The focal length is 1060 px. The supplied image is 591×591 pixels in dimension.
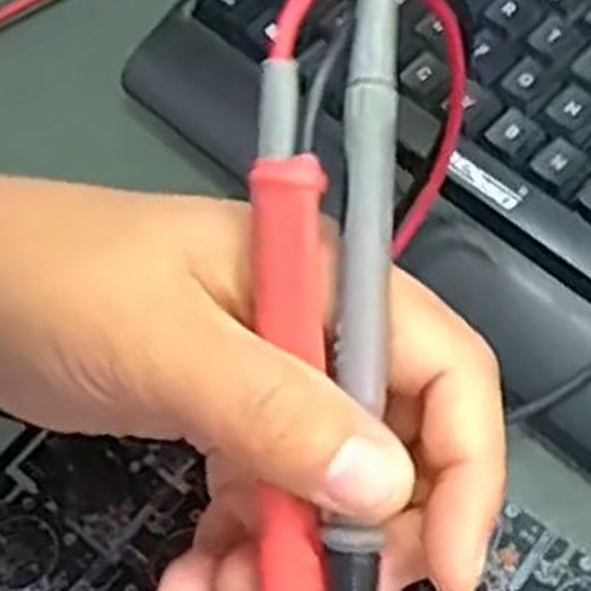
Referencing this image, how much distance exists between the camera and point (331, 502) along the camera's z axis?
19.1 cm

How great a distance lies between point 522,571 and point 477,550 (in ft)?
0.197

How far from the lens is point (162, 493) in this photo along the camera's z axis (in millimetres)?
270

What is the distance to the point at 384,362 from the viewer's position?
0.672 feet

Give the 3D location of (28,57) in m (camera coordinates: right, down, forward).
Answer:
(-0.107, -0.096, 0.442)

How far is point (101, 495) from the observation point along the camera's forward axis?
27.3 cm

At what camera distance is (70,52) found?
45.2 cm

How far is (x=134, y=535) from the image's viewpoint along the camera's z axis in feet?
0.874

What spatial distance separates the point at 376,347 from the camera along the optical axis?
204 millimetres

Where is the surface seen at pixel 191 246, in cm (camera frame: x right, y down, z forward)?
(-2.0, -0.9, 21.0)

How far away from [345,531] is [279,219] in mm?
60

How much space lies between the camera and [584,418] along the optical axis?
31.6 centimetres

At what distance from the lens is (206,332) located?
19.6cm

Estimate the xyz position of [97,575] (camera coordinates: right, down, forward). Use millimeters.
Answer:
(-49, 69, 263)
